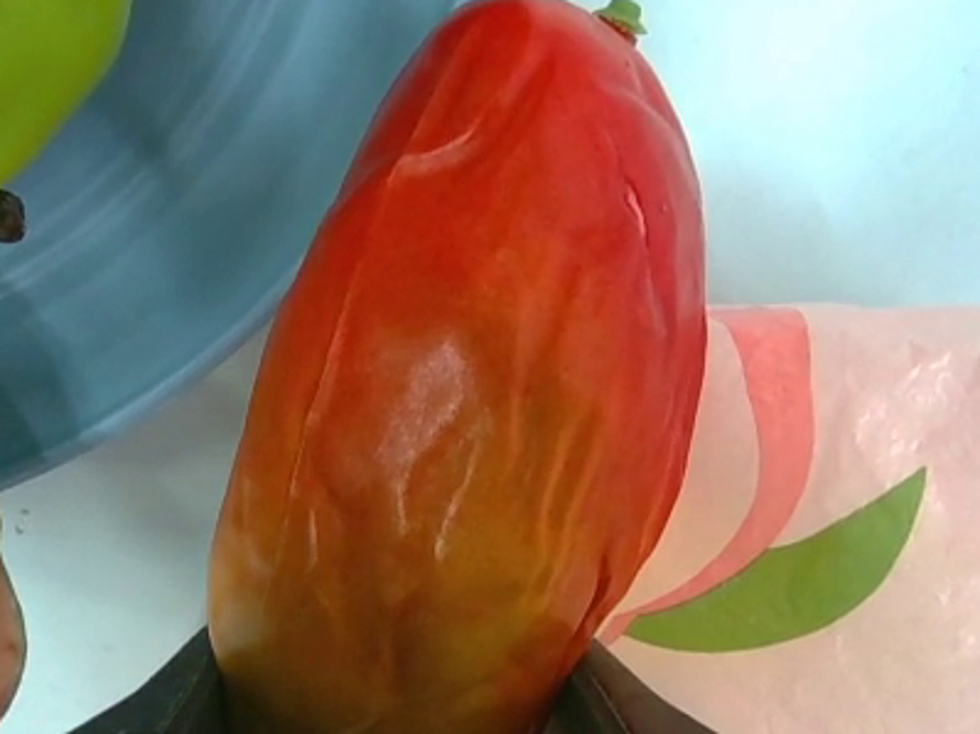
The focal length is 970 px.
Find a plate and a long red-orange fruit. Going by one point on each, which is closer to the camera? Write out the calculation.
Plate: pixel (227, 175), depth ≈ 14.4 cm
Long red-orange fruit: pixel (467, 421), depth ≈ 10.9 cm
Compare the depths: 10.9 < 14.4
Closer to the camera: long red-orange fruit
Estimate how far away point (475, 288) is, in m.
0.107
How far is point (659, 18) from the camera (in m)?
0.162
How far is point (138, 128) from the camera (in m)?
0.140
